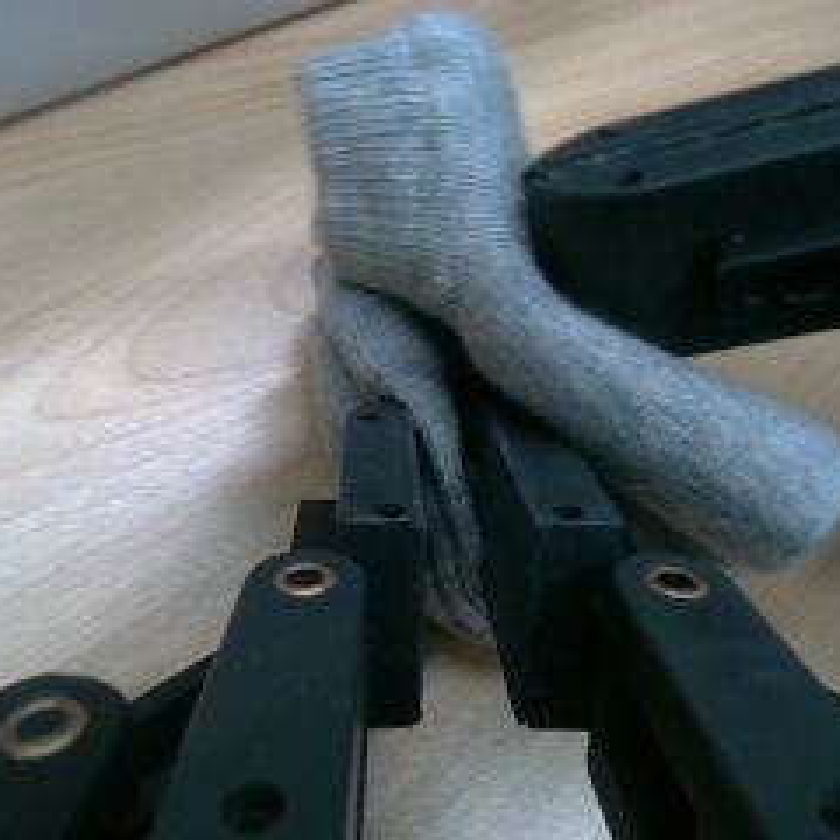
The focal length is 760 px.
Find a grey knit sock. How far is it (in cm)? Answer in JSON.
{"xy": [733, 470], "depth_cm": 6.9}
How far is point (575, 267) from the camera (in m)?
0.082
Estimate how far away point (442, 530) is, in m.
0.089
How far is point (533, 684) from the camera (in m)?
0.072
